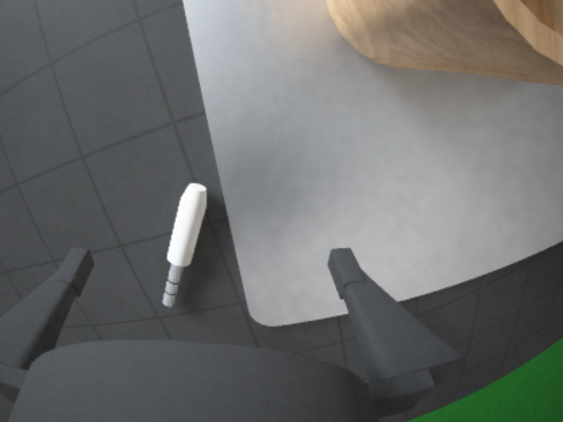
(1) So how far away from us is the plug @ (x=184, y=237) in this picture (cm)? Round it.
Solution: 14
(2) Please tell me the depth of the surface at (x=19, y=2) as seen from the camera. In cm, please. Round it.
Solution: 9
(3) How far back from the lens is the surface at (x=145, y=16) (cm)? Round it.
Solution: 11
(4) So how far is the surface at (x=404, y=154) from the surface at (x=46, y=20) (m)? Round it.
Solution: 0.18
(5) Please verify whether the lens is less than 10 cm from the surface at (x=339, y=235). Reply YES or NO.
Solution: NO
